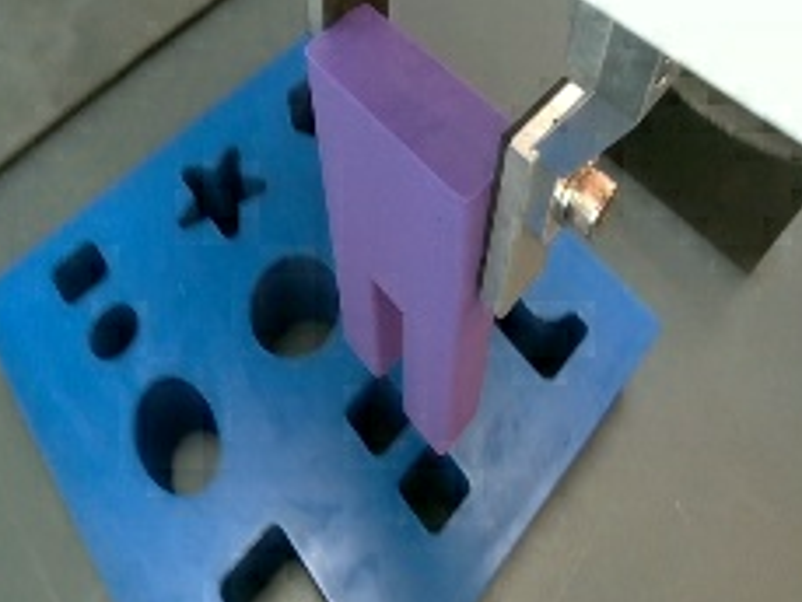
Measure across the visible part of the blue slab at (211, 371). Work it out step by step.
Physical span ≈ 23.7 cm
Edge pixels: (41, 250), (494, 573)
Apparent span = √((494 - 41)² + (573 - 250)²) = 556 px
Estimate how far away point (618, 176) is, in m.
0.350
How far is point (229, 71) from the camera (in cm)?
38.4
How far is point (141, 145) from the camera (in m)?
0.358
